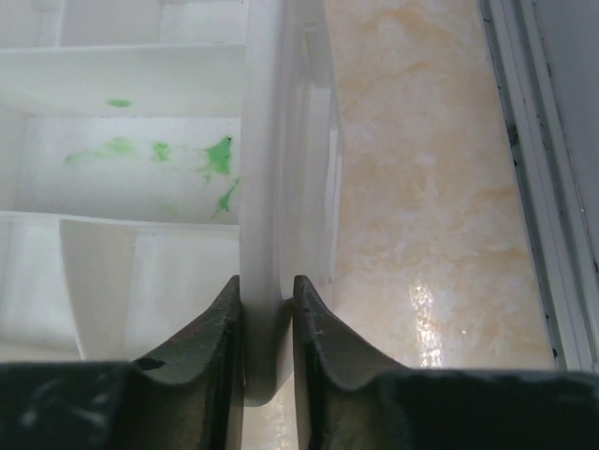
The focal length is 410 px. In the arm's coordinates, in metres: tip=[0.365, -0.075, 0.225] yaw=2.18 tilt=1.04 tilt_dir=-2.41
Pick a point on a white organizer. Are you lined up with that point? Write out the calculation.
White organizer: pixel (117, 131)
Where the gripper would land, going straight down: (325, 289)
Gap right in the picture ≈ -0.068 m
Gap up in the picture ≈ 0.065 m
Picture right, in the arm's axes = (cos(yaw), sin(yaw)) = (cos(2.18), sin(2.18)) = (-0.572, 0.820)
Picture up, in the arm's axes = (-sin(yaw), cos(yaw)) = (-0.820, -0.572)
Move = gap right · picture right + gap up · picture up = -0.068 · (-0.572, 0.820) + 0.065 · (-0.820, -0.572) = (-0.014, -0.093) m
Target = tip + move = (0.365, -0.075) + (-0.014, -0.093) = (0.351, -0.168) m
Length of the move = √((-0.014)² + (-0.093)²) = 0.094 m
Lined up (within 0.02 m)? 0.094 ≥ 0.02, so no
